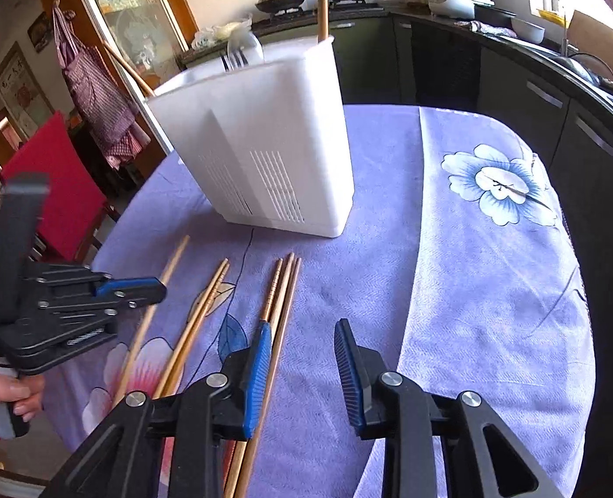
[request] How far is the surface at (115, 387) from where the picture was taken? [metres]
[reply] About 0.190 metres.
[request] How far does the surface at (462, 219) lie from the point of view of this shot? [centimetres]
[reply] About 21.9 centimetres.
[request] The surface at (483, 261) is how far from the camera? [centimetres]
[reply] About 19.0 centimetres.
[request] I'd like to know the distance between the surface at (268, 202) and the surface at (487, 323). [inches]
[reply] About 7.9 inches.
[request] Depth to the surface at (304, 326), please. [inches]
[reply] About 7.7 inches.
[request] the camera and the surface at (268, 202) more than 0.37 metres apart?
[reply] No.
